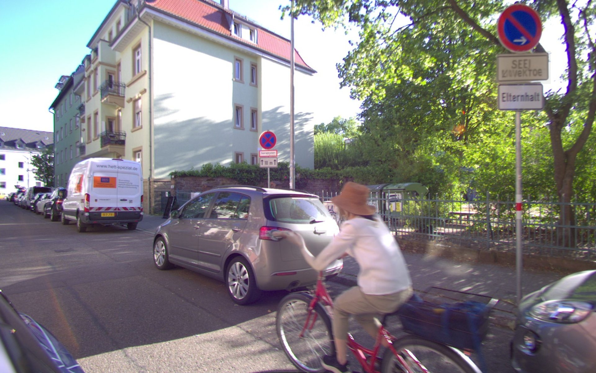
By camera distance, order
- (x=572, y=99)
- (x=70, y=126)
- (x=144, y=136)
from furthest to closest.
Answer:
(x=572, y=99) > (x=70, y=126) > (x=144, y=136)

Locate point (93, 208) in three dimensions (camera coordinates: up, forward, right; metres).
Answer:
(-0.79, 10.96, -7.07)

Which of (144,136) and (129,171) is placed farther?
(144,136)

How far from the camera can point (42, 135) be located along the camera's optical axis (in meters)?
79.9

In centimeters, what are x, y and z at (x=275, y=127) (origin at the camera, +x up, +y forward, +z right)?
(438, 2403, -136)

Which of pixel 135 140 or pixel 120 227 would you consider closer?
pixel 120 227

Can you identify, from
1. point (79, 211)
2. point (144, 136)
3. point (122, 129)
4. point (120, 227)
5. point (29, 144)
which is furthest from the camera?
point (29, 144)

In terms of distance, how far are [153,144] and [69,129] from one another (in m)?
26.0

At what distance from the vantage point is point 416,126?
58.3ft

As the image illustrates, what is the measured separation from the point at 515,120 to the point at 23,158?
9490cm

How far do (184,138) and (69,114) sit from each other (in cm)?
2620

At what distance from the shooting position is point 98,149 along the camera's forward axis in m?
22.9

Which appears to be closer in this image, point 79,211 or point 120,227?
point 79,211

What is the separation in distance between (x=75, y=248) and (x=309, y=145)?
2067 cm

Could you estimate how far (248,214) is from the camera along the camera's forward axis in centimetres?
420

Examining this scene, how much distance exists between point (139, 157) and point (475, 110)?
2071cm

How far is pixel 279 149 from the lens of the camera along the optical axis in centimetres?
2423

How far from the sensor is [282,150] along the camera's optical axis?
24.5m

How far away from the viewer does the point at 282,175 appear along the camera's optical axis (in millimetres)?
19880

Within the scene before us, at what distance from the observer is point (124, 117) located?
858 inches

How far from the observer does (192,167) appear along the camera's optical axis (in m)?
16.3

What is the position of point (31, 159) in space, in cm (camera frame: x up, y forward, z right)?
(502, 6185, -5224)

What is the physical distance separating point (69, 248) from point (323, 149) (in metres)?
23.4
